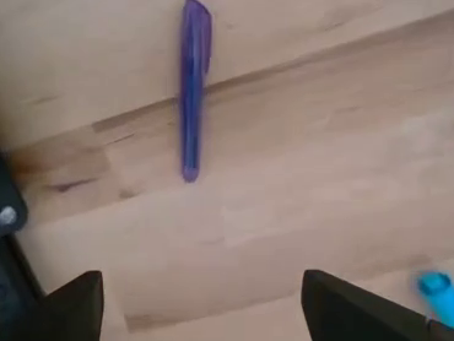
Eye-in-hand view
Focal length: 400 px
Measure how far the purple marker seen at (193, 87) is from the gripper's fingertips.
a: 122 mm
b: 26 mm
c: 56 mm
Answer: a
